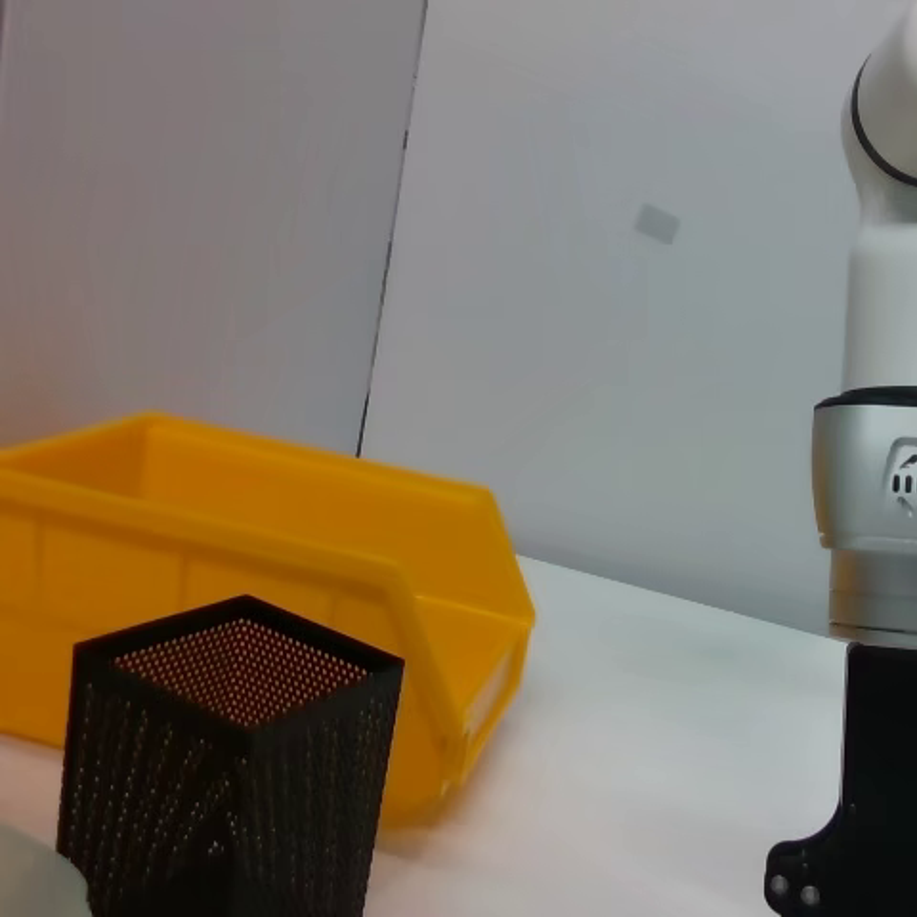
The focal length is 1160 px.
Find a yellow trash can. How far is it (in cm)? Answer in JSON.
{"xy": [247, 575], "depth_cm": 45.1}
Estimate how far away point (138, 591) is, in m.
0.46
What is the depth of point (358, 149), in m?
0.79
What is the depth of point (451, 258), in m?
0.86
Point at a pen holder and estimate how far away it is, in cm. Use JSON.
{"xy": [228, 782], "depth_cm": 32.3}
